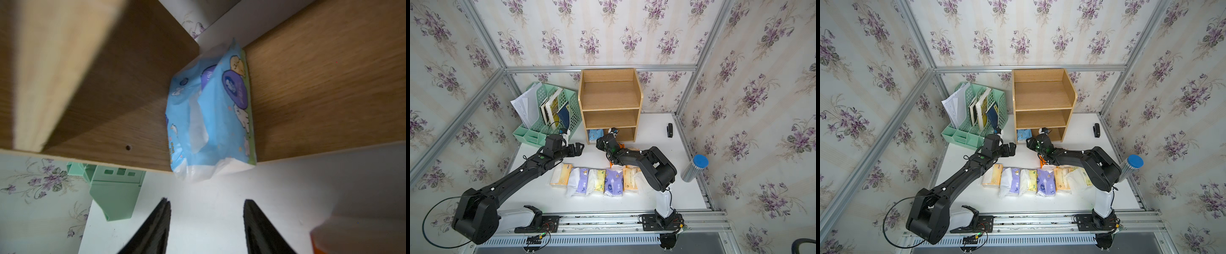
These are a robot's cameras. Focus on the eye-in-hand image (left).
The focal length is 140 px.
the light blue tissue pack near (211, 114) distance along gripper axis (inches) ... 2.1
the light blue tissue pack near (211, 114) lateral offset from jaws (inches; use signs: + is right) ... 0.2
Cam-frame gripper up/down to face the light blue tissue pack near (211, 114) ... up
